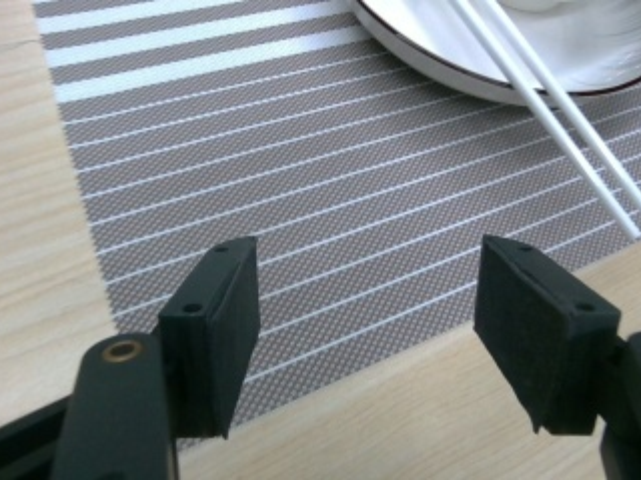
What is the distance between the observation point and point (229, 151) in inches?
7.41

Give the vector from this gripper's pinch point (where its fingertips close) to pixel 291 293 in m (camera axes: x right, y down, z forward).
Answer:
(-0.025, 0.012, 0.050)

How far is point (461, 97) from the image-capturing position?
21.8cm

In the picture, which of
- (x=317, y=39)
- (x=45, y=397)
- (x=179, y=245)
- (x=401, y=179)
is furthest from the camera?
(x=317, y=39)

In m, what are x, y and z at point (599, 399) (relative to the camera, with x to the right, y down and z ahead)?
(0.046, 0.026, 0.069)

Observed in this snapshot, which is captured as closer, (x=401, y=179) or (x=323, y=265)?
(x=323, y=265)

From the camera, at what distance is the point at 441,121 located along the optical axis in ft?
0.685

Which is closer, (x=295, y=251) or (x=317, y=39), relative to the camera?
(x=295, y=251)

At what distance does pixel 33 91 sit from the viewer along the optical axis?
0.193 meters

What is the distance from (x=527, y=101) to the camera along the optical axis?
170 mm

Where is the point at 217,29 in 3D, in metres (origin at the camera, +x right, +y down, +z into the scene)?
(-0.052, -0.107, 0.221)

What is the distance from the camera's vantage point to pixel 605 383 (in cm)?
6.8

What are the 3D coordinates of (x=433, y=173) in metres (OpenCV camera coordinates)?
(0.051, -0.030, 0.195)

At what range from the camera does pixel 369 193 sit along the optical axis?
0.611ft

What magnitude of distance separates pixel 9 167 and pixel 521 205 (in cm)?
21.4

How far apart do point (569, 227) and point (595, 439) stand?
87 mm

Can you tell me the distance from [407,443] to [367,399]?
0.063ft

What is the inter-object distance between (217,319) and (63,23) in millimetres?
212

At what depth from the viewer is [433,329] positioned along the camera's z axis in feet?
0.531

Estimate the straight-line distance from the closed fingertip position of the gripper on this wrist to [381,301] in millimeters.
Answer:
55

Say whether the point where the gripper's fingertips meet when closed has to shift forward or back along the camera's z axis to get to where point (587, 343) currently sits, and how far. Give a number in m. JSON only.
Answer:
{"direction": "back", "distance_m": 0.045}

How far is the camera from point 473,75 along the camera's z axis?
0.586 ft

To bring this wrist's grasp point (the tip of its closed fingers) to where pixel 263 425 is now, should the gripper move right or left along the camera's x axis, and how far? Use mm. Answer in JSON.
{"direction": "left", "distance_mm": 32}

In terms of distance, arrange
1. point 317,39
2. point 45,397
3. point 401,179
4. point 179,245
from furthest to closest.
point 317,39 → point 401,179 → point 179,245 → point 45,397

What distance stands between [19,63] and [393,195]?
0.177m

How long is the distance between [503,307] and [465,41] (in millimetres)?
187

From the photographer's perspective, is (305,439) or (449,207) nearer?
(305,439)
